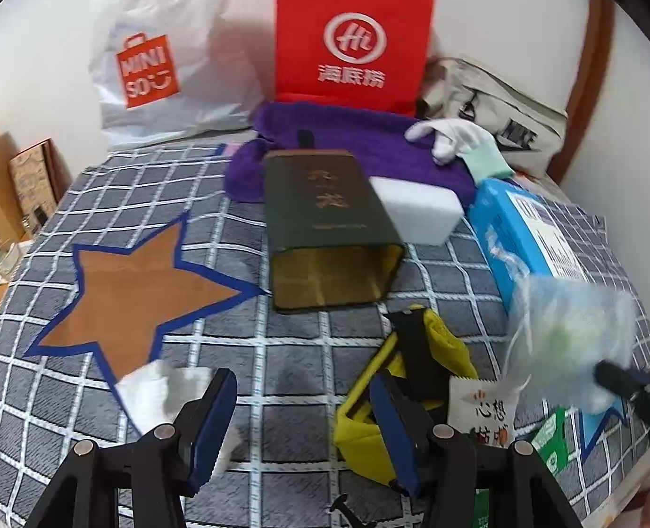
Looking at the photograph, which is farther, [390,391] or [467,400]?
[467,400]

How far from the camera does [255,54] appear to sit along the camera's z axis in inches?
14.12

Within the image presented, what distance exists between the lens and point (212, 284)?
0.632ft

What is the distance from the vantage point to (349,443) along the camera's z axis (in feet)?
0.39

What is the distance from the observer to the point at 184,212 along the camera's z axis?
0.806 ft

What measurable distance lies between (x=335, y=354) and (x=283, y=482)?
82 mm

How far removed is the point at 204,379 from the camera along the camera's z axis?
5.67 inches

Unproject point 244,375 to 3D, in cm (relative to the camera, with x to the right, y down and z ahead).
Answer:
(-4.7, 6.4, 15.5)

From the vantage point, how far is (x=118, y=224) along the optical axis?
230 millimetres

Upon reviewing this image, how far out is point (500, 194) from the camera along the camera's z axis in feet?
0.78

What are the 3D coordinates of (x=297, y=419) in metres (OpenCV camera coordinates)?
(-0.014, 0.084, 0.141)

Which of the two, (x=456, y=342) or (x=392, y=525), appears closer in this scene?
(x=392, y=525)

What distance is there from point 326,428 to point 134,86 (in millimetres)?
421

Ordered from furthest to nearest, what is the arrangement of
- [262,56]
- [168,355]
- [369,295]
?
[262,56] > [369,295] > [168,355]

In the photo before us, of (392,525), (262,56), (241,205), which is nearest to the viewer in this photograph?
(392,525)

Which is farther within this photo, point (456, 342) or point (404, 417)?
point (456, 342)

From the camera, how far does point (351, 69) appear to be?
0.36 m

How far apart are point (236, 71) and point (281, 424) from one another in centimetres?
40.2

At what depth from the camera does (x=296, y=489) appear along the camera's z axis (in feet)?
0.38

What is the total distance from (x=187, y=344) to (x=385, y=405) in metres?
0.13

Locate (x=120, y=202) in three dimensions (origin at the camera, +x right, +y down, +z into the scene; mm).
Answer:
(-219, -76, 255)

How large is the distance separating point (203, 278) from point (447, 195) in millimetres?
204

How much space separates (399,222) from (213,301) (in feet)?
0.50
